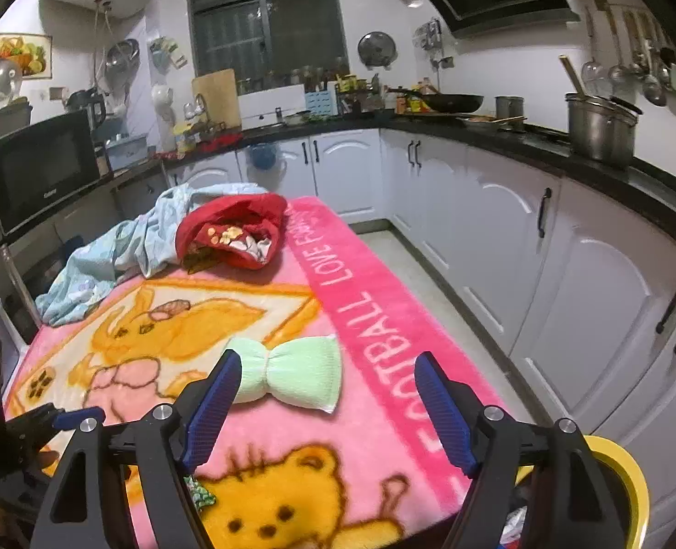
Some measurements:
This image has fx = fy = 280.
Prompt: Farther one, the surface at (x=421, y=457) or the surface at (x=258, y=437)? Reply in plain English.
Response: Given the surface at (x=421, y=457) and the surface at (x=258, y=437), the farther one from the lens is the surface at (x=258, y=437).

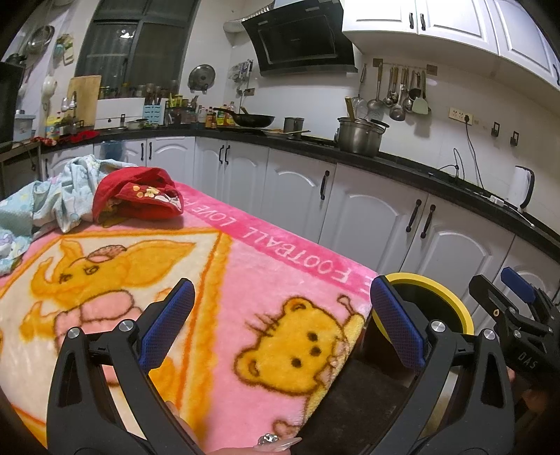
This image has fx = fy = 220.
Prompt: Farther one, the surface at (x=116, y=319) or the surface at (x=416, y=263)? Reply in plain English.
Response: Given the surface at (x=116, y=319) and the surface at (x=416, y=263), the farther one from the lens is the surface at (x=416, y=263).

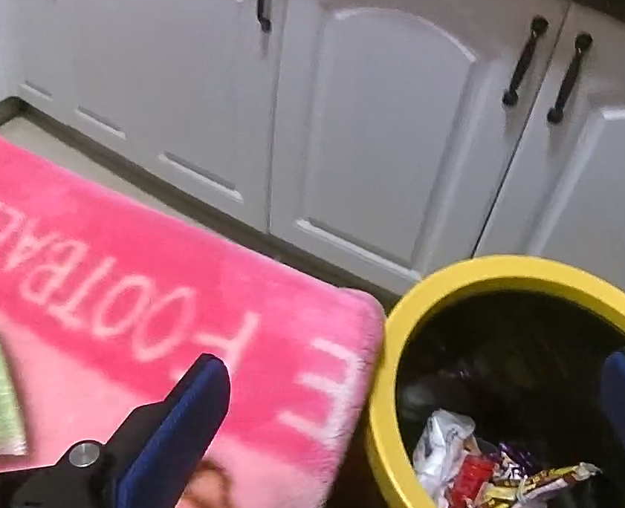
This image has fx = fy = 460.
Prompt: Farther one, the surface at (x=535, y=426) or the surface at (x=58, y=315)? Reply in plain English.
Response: Given the surface at (x=535, y=426) and the surface at (x=58, y=315), the farther one from the lens is the surface at (x=535, y=426).

